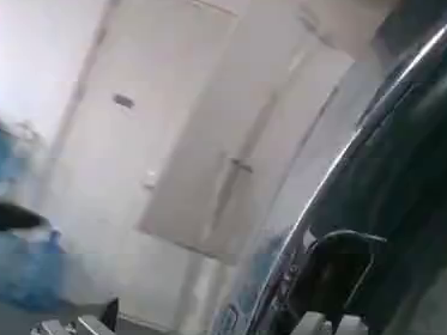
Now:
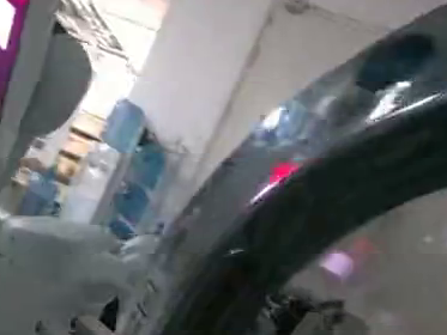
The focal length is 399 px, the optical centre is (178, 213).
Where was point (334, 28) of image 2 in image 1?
[182, 8]
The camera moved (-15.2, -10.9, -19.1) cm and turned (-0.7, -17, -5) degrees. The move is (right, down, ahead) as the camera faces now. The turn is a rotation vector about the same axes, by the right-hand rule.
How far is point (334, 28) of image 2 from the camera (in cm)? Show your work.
In image 1: (182, 8)
Lens distortion: small
With the camera's turn undone = (182, 8) rotated by (0.7, 17, 5) degrees = (324, -3)
Disparity in y = -3 − 28 = -31 px
Pixels from centre = -3 − 213 = -216 px
Depth = (focal length × move down − pixels from centre × move ahead) / disparity = (399 × (-10.9) − (-216) × (-19.1)) / (-31) = (-4349.1 − 4125.6) / (-31) = -8474.7 / (-31) = 273.4 cm
